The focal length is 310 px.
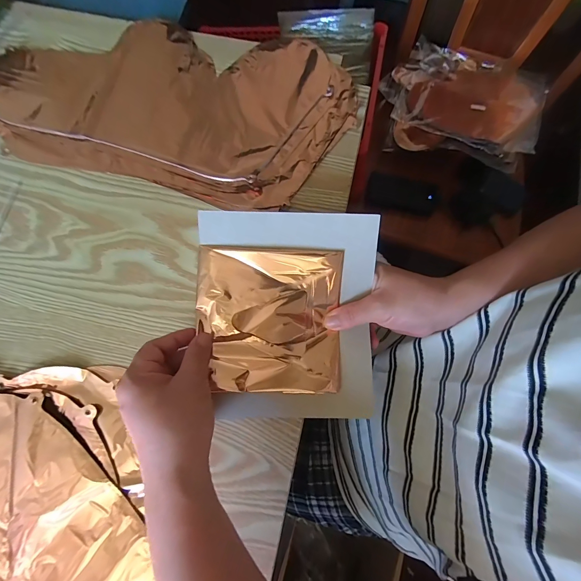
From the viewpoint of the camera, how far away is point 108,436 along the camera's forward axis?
29.2 centimetres

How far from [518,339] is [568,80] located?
2.696ft

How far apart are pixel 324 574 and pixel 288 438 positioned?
0.514 m

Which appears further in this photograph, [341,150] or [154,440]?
[341,150]

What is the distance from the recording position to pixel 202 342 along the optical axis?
0.278 metres

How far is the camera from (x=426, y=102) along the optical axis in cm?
70.6

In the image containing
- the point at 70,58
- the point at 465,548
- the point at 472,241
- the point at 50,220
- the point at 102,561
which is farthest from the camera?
the point at 472,241

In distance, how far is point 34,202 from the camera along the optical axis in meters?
0.365

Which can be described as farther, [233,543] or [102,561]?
[102,561]

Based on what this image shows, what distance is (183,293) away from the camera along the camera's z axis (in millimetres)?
330

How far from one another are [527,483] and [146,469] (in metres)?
0.232

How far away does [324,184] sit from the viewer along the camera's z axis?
363 mm

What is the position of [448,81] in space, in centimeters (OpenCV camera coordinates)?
(36.8, -48.4, 74.3)

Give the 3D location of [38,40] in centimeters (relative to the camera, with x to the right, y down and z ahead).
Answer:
(-34.2, -33.9, 44.1)

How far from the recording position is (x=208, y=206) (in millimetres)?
360

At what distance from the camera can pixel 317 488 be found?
434 mm

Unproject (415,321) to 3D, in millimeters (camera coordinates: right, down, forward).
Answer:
(111, 29, 272)

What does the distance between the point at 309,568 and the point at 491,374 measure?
0.613 meters

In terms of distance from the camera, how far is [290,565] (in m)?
0.570

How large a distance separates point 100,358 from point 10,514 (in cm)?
15.0

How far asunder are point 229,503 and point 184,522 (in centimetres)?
11.5

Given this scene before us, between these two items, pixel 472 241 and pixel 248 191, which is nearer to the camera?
pixel 248 191

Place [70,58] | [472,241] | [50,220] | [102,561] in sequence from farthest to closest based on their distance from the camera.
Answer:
[472,241] → [70,58] → [50,220] → [102,561]
